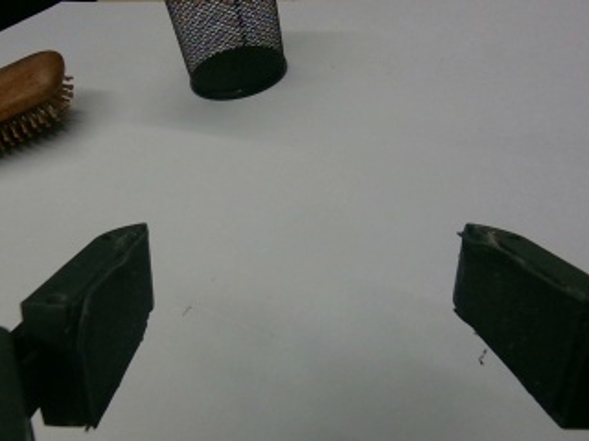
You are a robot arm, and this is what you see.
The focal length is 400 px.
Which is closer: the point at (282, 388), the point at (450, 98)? The point at (282, 388).
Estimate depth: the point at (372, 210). About 8.2 in.
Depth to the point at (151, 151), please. About 10.8 in.
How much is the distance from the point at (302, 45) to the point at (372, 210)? About 8.7 in.
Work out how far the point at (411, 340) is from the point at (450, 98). About 7.1 in.
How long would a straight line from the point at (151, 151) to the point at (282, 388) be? About 7.5 in.
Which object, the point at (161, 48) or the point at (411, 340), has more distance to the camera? The point at (161, 48).
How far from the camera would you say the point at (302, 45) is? About 14.3 in.
